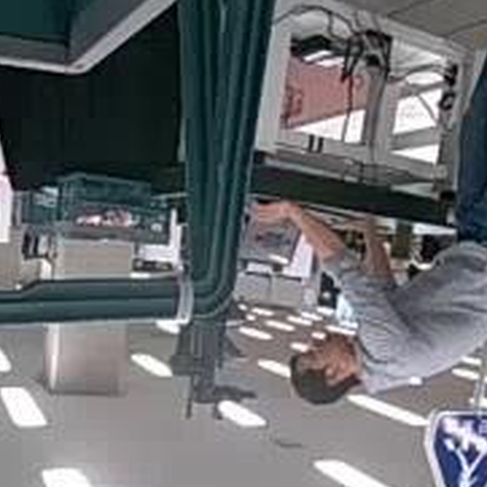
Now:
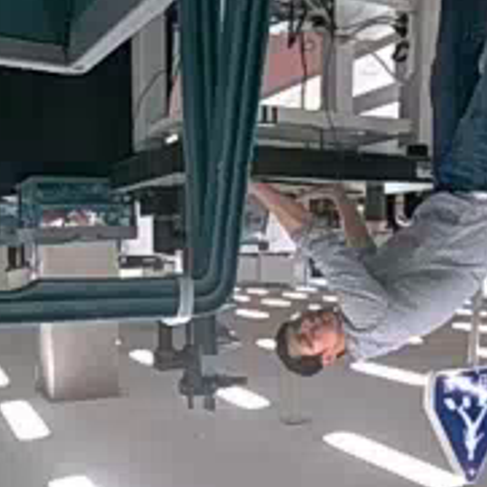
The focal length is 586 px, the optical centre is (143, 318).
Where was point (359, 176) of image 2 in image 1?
[390, 213]
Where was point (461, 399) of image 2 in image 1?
[460, 441]
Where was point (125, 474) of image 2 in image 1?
[117, 473]
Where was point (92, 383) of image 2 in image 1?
[93, 379]
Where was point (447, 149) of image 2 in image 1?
[477, 200]
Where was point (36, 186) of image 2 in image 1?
[80, 183]
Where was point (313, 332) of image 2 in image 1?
[328, 358]
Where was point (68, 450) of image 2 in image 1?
[63, 442]
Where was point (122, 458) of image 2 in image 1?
[116, 457]
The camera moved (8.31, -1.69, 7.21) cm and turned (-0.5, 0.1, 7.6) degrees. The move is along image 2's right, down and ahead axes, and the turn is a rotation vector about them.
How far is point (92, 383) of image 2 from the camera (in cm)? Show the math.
Same point in image 1: (93, 379)
Lens distortion: small
With the camera's turn undone = (93, 379) rotated by (0.5, -0.1, -7.6) degrees = (100, 380)
Parallax in x = 100 − 92 = 8 px, too small to triangulate
Depth by eye ≈ 612.6 cm
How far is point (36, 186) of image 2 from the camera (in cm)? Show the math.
Same point in image 1: (80, 183)
Lens distortion: small
With the camera's turn undone = (80, 183) rotated by (0.5, -0.1, -7.6) degrees = (61, 187)
Parallax in x = 61 − 36 = 25 px
Pixels from centre = 61 − 143 = -82 px
Depth = (focal length × move right − pixels from centre × move ahead) / parallax = (586 × 8.31 − (-82) × 7.21) / 25 = (4869.66 − (-591.22)) / 25 = 5460.88 / 25 = 218.4 cm
